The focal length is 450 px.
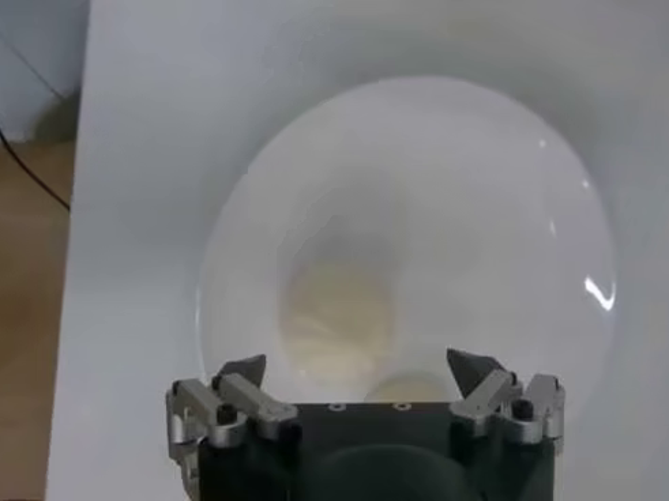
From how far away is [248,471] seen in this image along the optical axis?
0.133 meters

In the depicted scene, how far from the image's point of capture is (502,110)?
0.307 meters

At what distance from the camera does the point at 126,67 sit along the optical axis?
278 mm

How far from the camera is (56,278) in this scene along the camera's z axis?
926 millimetres

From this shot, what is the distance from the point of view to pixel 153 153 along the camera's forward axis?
286 mm

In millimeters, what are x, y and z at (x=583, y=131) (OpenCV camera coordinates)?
(198, -95, 354)

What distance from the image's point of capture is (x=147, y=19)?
0.278 metres

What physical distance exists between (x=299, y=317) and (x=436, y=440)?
7.06 inches

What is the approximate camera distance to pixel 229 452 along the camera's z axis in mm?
140

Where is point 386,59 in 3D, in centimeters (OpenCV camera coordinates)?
(3.6, -13.3, 31.3)

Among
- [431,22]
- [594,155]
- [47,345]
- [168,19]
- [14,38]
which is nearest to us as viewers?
[168,19]

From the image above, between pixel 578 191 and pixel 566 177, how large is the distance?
1.4 cm

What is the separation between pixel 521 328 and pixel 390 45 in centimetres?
23.6

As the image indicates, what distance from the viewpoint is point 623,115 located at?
0.361 meters

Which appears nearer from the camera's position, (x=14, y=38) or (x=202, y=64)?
(x=202, y=64)

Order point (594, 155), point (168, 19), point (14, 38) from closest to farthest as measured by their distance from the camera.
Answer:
1. point (168, 19)
2. point (594, 155)
3. point (14, 38)

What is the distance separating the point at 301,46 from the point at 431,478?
26.9 centimetres

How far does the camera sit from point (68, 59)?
2.382ft

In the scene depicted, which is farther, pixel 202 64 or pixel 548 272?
pixel 548 272

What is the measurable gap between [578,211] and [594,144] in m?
0.067

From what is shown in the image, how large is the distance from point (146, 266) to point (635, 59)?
1.328ft

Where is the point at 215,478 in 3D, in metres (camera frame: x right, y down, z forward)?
(-0.035, 0.068, 0.132)

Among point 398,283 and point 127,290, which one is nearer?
point 127,290
